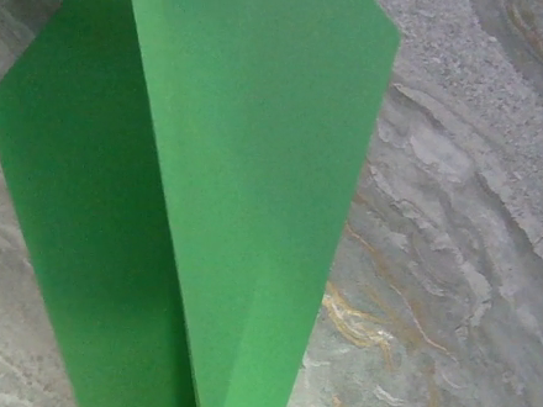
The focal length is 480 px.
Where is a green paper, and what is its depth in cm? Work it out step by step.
Pixel: (68, 111)
Edges: (21, 227), (163, 202)
Size in the image = sqrt((163 - 21)**2 + (227 - 202)**2) = 144 px
Physical size ~ 3.4 cm
Distance = focal length * physical size / size in the image = 480 * 3.4 / 144 = 11.3 cm
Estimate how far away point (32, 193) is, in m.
0.114
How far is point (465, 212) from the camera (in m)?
0.151
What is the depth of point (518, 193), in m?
0.160
